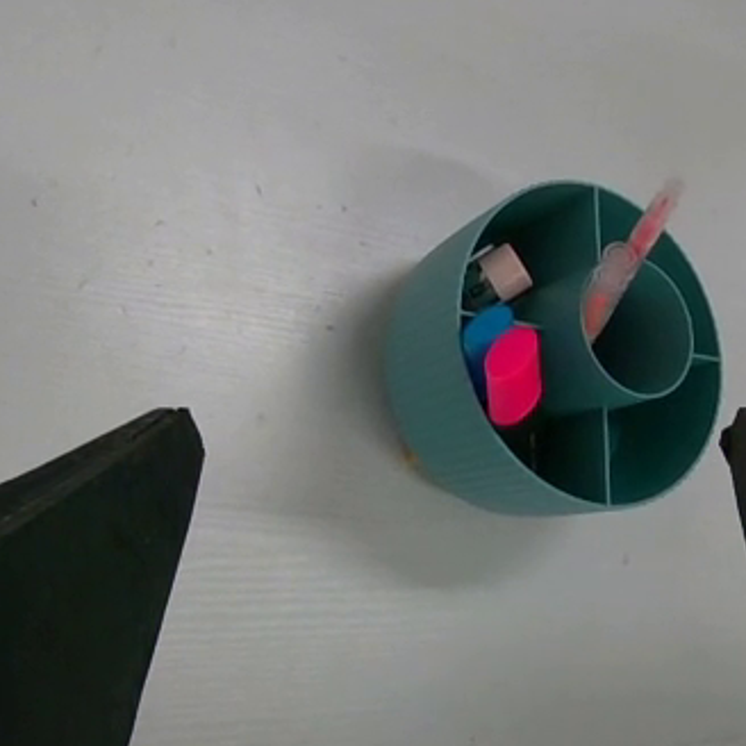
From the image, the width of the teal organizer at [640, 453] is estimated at 0.16 m.
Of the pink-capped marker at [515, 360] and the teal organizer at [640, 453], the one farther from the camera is the teal organizer.
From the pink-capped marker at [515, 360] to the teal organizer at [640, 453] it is 0.12 m.
